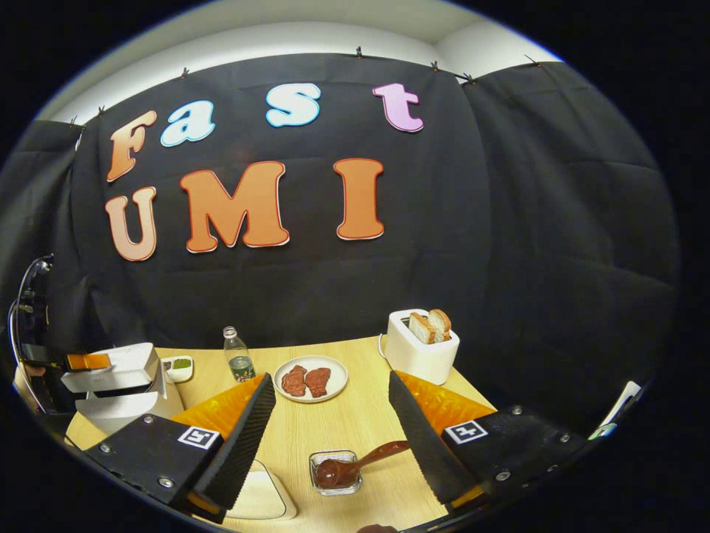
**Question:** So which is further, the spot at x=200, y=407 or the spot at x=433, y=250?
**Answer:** Of the spot at x=200, y=407 and the spot at x=433, y=250, the one farther from the camera is the spot at x=433, y=250.

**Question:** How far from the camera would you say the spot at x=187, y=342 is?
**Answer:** In camera coordinates, the spot at x=187, y=342 has a depth of 732 mm.

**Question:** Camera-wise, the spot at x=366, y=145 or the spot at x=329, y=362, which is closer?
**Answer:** Between the spot at x=366, y=145 and the spot at x=329, y=362, the lens is nearest to the spot at x=329, y=362.

